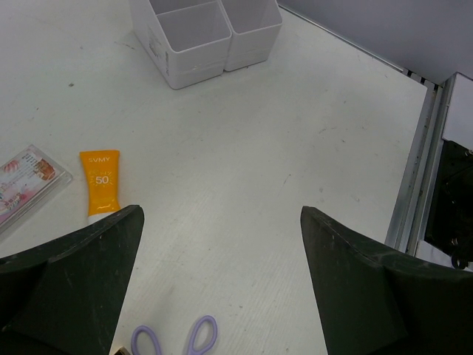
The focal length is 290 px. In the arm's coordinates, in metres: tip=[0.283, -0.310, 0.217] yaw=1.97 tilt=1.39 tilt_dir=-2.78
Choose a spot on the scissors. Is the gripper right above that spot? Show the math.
Scissors: at (208, 318)
Spot straight below the gripper: (193, 280)
Error right in the picture ≈ 0.019 m
Error up in the picture ≈ -0.038 m
Picture right, in the arm's axes = (cos(yaw), sin(yaw)) = (cos(1.97), sin(1.97)) = (-0.389, 0.921)
Picture up, in the arm's axes = (-sin(yaw), cos(yaw)) = (-0.921, -0.389)
Move = error right * picture right + error up * picture up = 0.019 * (-0.389, 0.921) + (-0.038) * (-0.921, -0.389) = (0.028, 0.032) m
Goal = tip + move = (0.283, -0.310) + (0.028, 0.032) = (0.311, -0.278) m
Distance to move = sqrt(0.028^2 + 0.032^2) = 0.043 m
Lined up (within 0.02 m)? 0.043 >= 0.02, so no
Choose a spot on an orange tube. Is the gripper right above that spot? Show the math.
Orange tube: at (99, 163)
Spot straight below the gripper: (193, 280)
Error right in the picture ≈ -0.121 m
Error up in the picture ≈ 0.126 m
Picture right, in the arm's axes = (cos(yaw), sin(yaw)) = (cos(1.97), sin(1.97)) = (-0.389, 0.921)
Picture up, in the arm's axes = (-sin(yaw), cos(yaw)) = (-0.921, -0.389)
Move = error right * picture right + error up * picture up = -0.121 * (-0.389, 0.921) + 0.126 * (-0.921, -0.389) = (-0.069, -0.160) m
Goal = tip + move = (0.283, -0.310) + (-0.069, -0.160) = (0.214, -0.470) m
Distance to move = sqrt((-0.069)^2 + (-0.160)^2) = 0.174 m
Lined up (within 0.02 m)? 0.174 >= 0.02, so no
